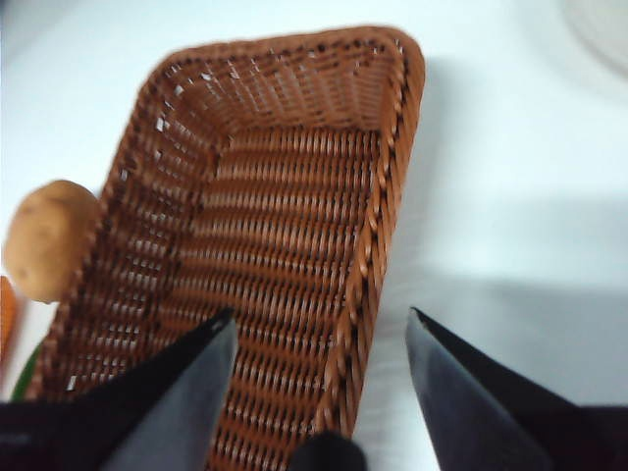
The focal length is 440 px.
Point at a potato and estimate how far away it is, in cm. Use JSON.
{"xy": [48, 238], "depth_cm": 28.8}
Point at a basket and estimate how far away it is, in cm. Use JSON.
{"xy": [286, 226], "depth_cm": 28.1}
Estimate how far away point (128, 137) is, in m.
0.28
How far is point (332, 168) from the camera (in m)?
0.28
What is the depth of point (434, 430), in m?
0.11
